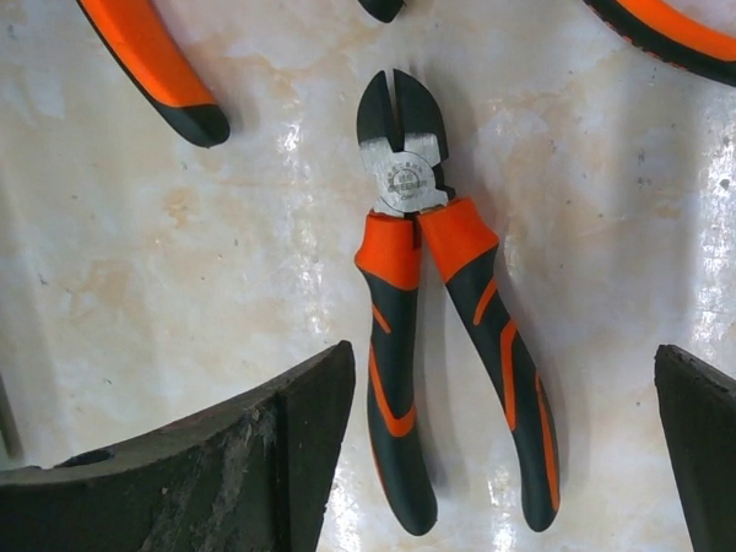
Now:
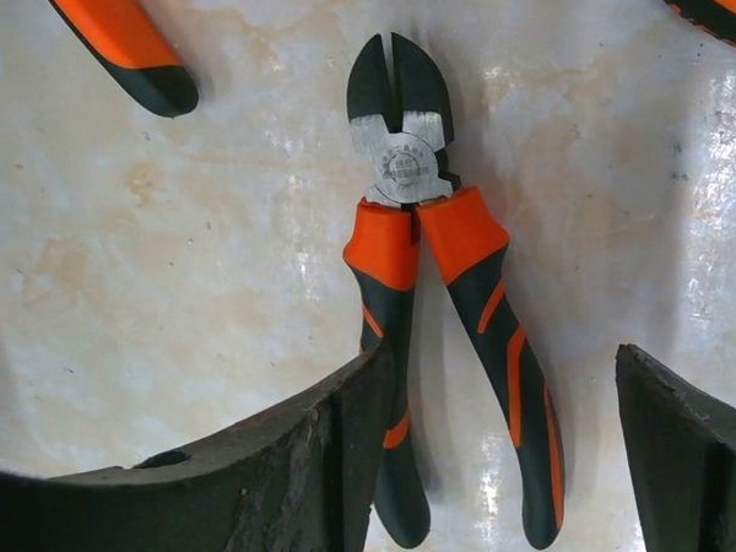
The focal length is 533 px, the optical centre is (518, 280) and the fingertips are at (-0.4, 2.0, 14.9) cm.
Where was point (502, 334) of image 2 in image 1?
[496, 326]
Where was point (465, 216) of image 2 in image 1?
[459, 220]
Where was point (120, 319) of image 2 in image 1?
[156, 331]
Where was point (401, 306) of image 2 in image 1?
[406, 304]
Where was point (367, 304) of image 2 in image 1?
[376, 304]
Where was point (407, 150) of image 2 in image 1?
[409, 166]
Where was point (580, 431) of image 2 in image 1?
[572, 420]
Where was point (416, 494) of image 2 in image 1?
[423, 486]
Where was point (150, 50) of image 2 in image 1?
[191, 92]
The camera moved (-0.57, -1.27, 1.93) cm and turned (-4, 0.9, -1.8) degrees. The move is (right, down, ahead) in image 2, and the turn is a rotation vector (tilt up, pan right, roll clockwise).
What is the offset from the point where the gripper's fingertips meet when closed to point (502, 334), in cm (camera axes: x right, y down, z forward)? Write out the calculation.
In image 1: (496, 326)
Lens distortion: small
Without the rotation = (496, 326) rotated by (4, -0.9, 1.8) degrees = (487, 288)
Shift in y = 288 − 334 = -46 px
Pixels from centre = 288 − 280 = 8 px
Depth = (focal length × move down − pixels from centre × move ahead) / shift = (533 × (-1.27) − 8 × 1.93) / (-46) = (-676.91 − 15.44) / (-46) = -692.35 / (-46) = 15.1 cm
Right of the camera = (x − centre x) × depth / focal length = (502 − 518) × 15.1 / 533 = -0.5 cm
Down from the camera = (y − centre y) × depth / focal length = (334 − 280) × 15.1 / 533 = 1.5 cm
From the fingertips = (right, down, depth) − fingertips = (-0.5, 1.5, 15.1) − (-0.4, 2.0, 14.9) = (-0.1, -0.5, 0.2) cm
If I closed now, would that point be between the fingertips? yes
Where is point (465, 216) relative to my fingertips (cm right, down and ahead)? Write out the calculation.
In image 1: (459, 220)
Lens distortion: small
Without the rotation = (459, 220) rotated by (4, -0.9, 1.8) degrees = (452, 180)
Shift in y = 180 − 216 = -36 px
Pixels from centre = 180 − 280 = -100 px
Depth = (focal length × move down − pixels from centre × move ahead) / shift = (533 × (-1.27) − (-100) × 1.93) / (-36) = (-676.91 − (-193)) / (-36) = -483.91 / (-36) = 13.4 cm
Right of the camera = (x − centre x) × depth / focal length = (465 − 518) × 13.4 / 533 = -1.3 cm
Down from the camera = (y − centre y) × depth / focal length = (216 − 280) × 13.4 / 533 = -1.6 cm
From the fingertips = (right, down, depth) − fingertips = (-1.3, -1.6, 13.4) − (-0.4, 2.0, 14.9) = (-0.9, -3.6, -1.5) cm
If I closed now, would that point be between the fingertips? no
